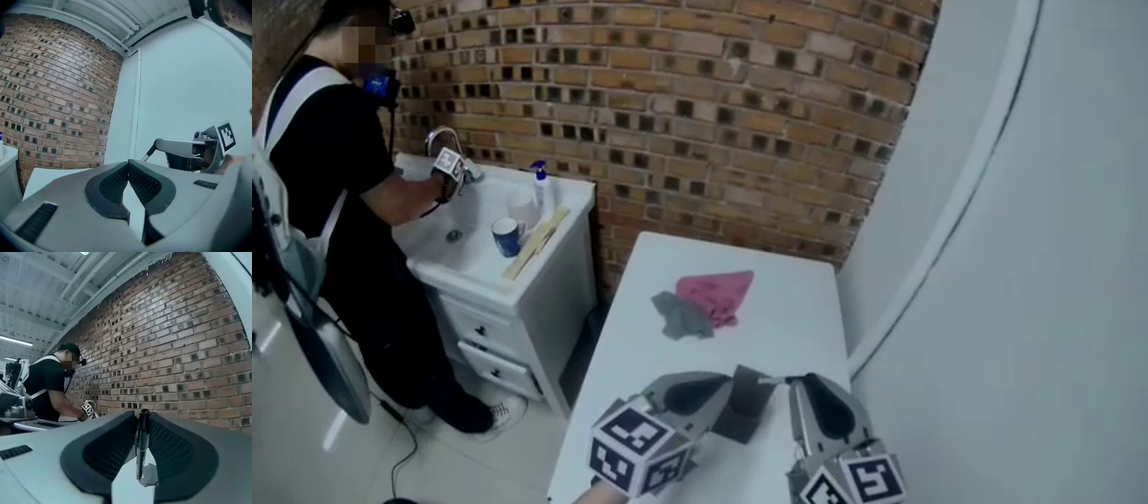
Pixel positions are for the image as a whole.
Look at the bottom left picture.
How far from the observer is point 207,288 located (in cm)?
58.5

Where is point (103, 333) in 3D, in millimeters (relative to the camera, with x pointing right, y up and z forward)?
(-292, 549, 1444)

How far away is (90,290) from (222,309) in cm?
205.4

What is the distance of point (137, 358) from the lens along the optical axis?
101.3cm

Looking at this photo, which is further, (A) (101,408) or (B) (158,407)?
(A) (101,408)

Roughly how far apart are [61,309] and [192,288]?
283.9 cm

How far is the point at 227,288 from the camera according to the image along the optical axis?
45.0 cm

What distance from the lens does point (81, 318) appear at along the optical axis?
7.009 ft

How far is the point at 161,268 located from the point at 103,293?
3.206 feet

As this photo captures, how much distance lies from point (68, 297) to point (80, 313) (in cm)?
38.7

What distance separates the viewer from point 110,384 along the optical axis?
4.085 ft

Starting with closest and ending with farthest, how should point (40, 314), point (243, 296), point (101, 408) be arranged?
point (243, 296)
point (101, 408)
point (40, 314)

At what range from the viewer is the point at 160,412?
829 mm

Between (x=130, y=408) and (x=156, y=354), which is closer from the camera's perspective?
(x=156, y=354)

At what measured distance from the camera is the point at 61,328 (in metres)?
3.001

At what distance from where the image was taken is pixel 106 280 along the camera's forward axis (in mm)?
1686

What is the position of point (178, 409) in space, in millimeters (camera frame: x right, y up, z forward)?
(333, -217, 740)

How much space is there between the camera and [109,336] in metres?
1.348

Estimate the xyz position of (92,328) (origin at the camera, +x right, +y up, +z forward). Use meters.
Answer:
(-0.516, 0.716, 1.687)

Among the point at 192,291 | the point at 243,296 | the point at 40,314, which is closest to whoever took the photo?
the point at 243,296

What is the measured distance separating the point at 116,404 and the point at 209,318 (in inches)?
41.61

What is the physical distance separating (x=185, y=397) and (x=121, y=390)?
58.6 centimetres

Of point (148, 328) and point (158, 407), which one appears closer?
point (158, 407)
